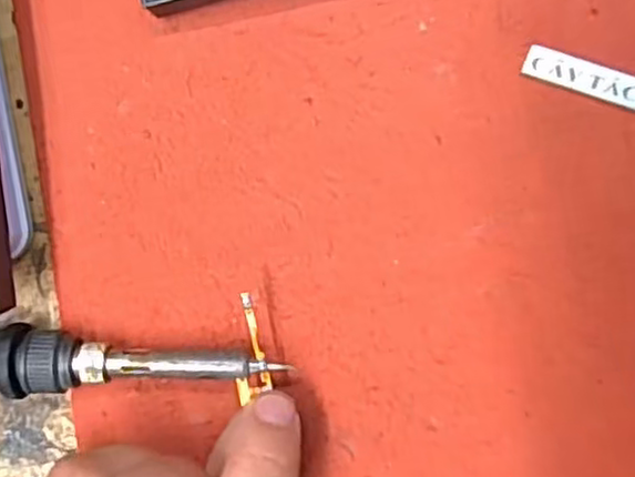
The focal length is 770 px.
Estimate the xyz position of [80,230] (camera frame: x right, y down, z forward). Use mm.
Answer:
(-76, -2, 236)

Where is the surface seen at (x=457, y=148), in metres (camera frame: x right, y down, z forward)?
(0.039, -0.027, 0.237)

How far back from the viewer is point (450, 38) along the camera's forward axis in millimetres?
237

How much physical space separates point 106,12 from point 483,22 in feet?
0.376

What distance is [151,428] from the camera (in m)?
0.237

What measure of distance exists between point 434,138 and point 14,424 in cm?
16.1

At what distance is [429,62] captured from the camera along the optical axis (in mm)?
237

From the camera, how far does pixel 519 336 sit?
240mm

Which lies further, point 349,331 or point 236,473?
point 349,331

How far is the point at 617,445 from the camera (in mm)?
242

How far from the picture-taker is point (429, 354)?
0.239 meters

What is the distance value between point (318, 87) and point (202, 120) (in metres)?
0.037

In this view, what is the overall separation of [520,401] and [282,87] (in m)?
0.114

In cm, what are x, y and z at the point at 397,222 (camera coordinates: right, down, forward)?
(2.2, -0.5, 23.8)

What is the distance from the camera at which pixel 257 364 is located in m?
0.223

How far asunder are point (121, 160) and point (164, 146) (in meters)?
0.015

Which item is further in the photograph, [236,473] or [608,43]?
[608,43]

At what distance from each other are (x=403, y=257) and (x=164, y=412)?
87mm

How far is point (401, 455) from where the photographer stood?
0.239m

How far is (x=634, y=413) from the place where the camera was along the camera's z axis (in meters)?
0.242

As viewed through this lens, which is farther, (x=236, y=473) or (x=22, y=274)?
(x=22, y=274)
